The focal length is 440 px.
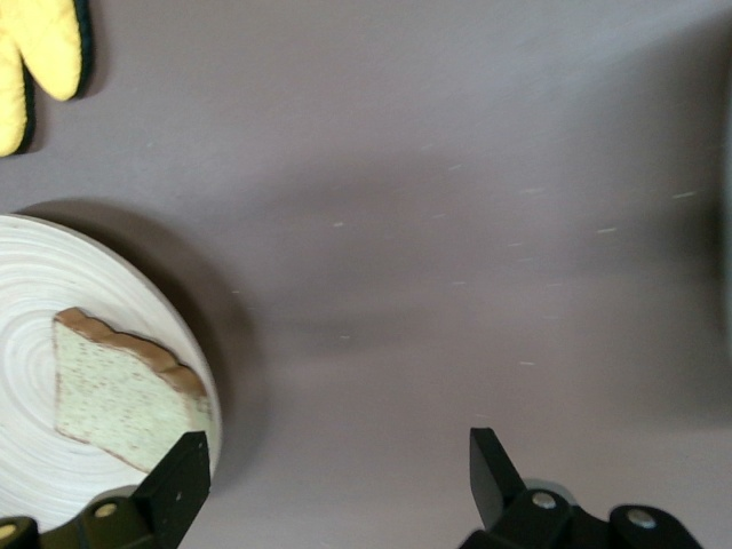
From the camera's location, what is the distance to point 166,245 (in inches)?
13.56

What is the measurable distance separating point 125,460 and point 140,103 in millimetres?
278

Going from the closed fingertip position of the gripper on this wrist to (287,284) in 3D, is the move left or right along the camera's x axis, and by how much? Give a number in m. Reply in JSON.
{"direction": "left", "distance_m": 0.051}

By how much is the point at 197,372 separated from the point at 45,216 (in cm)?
18.3

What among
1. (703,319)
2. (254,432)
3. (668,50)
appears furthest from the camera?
(254,432)

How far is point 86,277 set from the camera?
320 mm

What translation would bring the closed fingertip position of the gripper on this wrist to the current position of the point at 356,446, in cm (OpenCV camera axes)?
(0.0, 8.5, 21.2)

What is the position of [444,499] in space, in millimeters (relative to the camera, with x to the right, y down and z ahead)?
(65, 193, 380)

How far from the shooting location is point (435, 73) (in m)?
0.28

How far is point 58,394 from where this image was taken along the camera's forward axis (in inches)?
13.49

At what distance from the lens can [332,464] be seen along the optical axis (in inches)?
15.21

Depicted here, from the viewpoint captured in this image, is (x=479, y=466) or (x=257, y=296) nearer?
(x=479, y=466)

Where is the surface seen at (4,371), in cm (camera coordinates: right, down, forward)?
(-32.2, 8.4, 38.7)

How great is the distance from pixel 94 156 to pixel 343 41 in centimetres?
20.5

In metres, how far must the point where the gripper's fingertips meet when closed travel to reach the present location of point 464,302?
0.18

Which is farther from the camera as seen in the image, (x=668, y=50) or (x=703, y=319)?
(x=703, y=319)

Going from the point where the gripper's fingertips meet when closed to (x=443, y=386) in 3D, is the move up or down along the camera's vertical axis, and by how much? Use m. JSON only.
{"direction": "down", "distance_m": 0.026}

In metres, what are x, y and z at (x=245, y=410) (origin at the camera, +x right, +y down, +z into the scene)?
(-0.107, 0.116, 0.382)

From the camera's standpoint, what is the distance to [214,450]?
340 mm

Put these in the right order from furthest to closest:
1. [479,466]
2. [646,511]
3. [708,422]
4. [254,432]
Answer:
[254,432], [708,422], [479,466], [646,511]

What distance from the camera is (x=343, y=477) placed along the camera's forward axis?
38.9 cm

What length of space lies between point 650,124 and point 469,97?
0.364 ft

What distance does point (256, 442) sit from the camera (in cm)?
39.1

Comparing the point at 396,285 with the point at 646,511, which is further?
the point at 396,285

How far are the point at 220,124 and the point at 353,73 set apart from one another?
3.93 inches

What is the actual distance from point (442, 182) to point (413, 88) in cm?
6.2

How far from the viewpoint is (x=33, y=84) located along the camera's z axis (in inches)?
12.57
